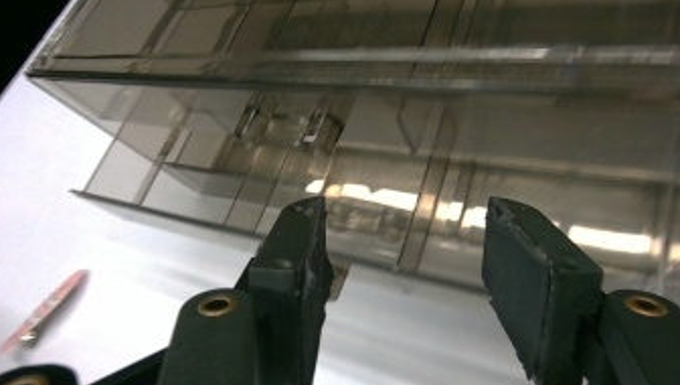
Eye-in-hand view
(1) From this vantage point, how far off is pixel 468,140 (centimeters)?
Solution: About 11.2 cm from the camera.
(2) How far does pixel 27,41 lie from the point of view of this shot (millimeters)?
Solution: Roughly 459 mm.
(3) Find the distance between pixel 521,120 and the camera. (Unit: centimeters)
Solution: The depth is 9.6 cm.
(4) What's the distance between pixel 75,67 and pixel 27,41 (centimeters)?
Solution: ~38.0 cm
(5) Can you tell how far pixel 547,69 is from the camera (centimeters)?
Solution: Around 8.3 cm.
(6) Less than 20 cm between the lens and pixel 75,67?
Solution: yes
